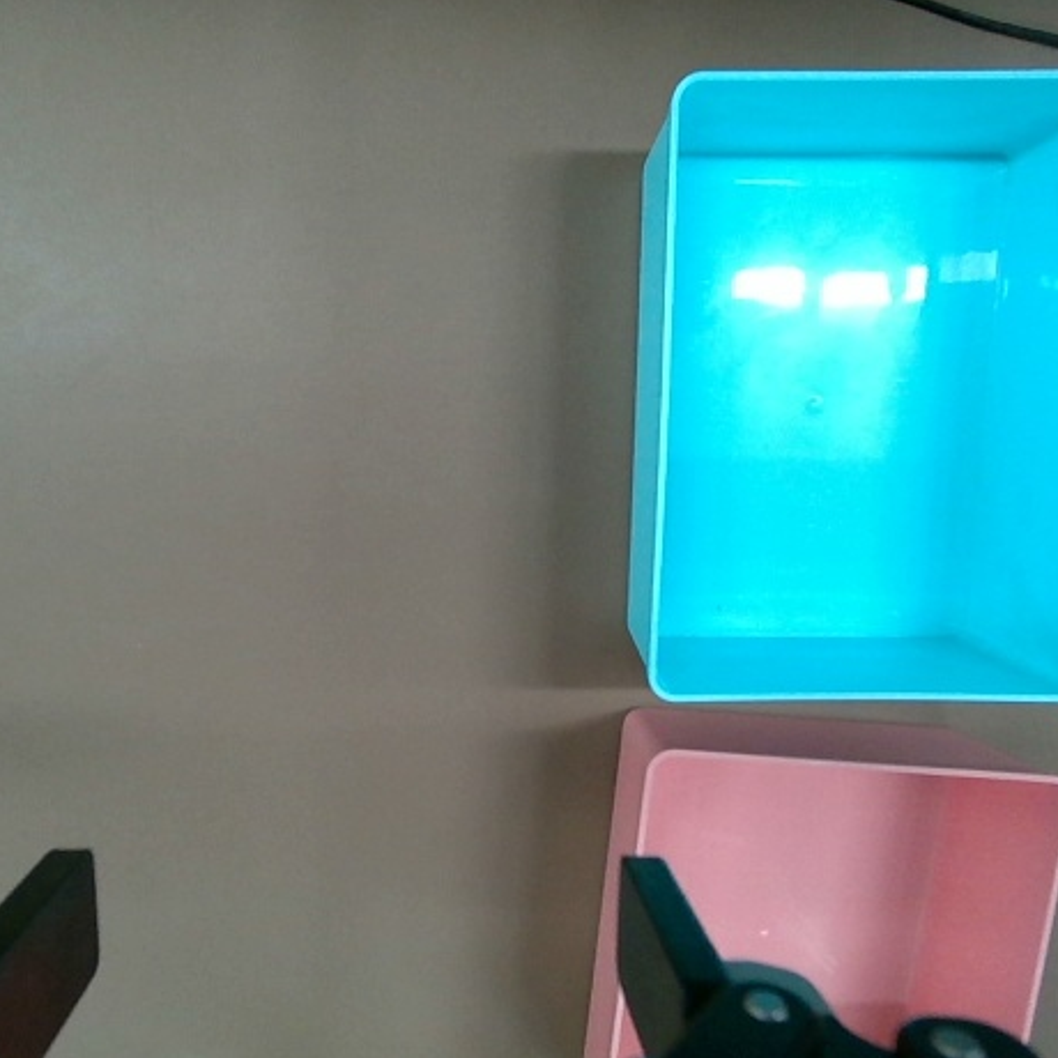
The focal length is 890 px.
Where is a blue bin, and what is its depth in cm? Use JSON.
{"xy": [895, 258], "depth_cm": 53.7}
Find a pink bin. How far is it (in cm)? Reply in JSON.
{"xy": [882, 859], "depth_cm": 59.0}
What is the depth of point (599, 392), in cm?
55.0
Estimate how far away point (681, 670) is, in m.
0.50
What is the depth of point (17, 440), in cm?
55.7
